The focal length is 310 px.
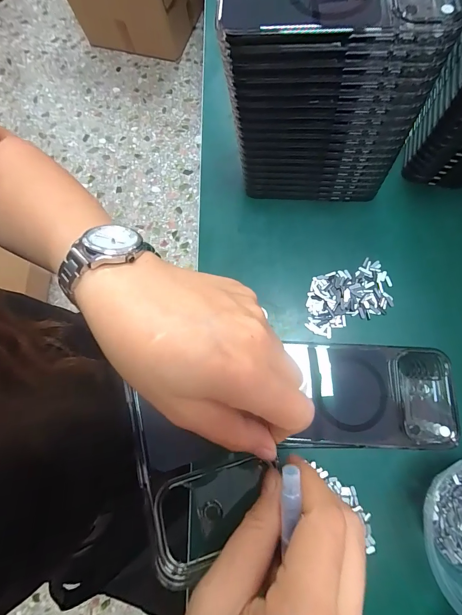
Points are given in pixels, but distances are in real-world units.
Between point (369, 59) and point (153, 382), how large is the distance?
0.232 m

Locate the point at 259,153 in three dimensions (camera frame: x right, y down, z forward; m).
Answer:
(0.027, -0.144, 0.276)

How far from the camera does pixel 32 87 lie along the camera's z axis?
1.424 metres

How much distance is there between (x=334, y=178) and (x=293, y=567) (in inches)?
11.84

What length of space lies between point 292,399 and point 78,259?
5.13 inches

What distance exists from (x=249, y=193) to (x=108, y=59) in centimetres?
159.7

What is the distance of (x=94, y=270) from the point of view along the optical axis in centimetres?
16.8

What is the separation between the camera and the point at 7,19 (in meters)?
1.507

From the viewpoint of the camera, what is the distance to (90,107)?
134.5 cm

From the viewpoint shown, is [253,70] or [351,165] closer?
[253,70]

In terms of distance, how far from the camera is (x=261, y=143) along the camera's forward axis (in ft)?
0.867

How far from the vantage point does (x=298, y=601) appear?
119 millimetres

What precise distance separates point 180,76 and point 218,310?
1.620 metres

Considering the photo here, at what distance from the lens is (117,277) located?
16.5 centimetres

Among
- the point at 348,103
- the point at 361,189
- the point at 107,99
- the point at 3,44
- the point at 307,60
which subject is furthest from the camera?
the point at 3,44

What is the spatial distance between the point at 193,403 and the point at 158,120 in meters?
1.440

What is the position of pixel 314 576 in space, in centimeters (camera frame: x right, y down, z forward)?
(3.2, 10.0, 12.4)

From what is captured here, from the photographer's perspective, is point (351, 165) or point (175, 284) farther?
point (351, 165)

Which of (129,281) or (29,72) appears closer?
(129,281)

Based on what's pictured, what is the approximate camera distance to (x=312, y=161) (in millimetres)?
281

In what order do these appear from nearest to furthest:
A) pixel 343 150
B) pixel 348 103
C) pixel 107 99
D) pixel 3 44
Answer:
pixel 348 103 → pixel 343 150 → pixel 107 99 → pixel 3 44

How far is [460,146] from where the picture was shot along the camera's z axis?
277mm

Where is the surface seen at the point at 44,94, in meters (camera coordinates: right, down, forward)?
(-0.830, -0.968, 1.400)
